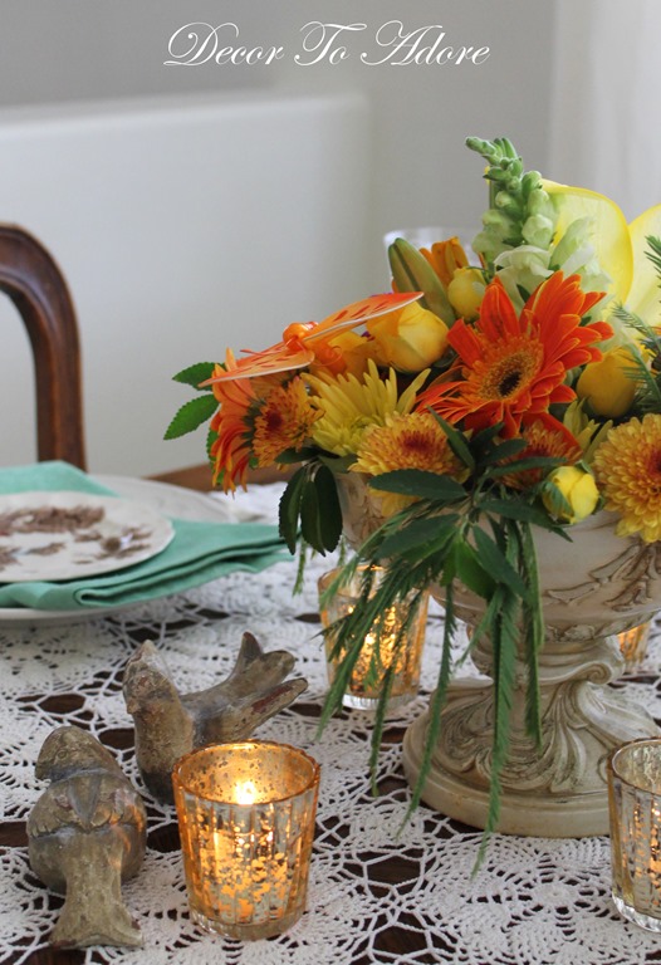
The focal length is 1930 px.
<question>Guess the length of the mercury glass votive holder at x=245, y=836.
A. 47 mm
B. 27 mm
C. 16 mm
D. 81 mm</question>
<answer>D. 81 mm</answer>
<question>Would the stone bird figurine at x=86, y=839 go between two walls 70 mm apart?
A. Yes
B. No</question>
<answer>A. Yes</answer>
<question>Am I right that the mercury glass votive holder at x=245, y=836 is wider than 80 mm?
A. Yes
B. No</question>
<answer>B. No</answer>
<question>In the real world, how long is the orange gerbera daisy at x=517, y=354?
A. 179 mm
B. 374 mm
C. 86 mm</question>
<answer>C. 86 mm</answer>
